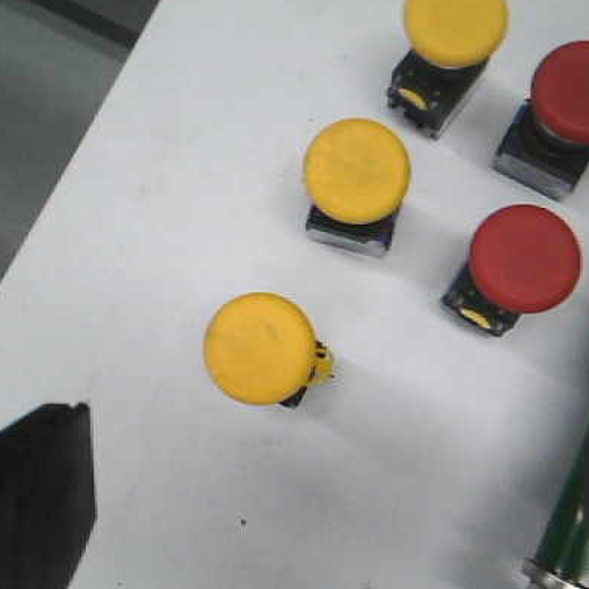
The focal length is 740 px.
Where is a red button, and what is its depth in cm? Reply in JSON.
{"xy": [526, 252], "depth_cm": 25.3}
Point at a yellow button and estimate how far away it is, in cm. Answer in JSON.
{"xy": [455, 8], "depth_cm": 26.8}
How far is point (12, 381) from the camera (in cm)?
31.9
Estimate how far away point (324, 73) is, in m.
0.344
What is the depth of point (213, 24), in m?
0.347
